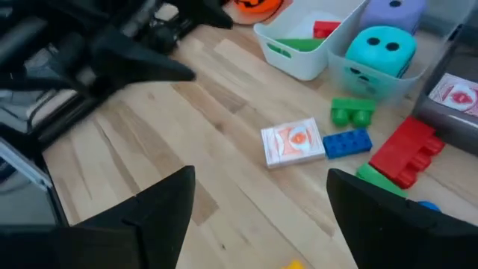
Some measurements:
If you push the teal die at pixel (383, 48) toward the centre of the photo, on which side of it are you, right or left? Right.
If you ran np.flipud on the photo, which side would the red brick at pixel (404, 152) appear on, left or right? Right.
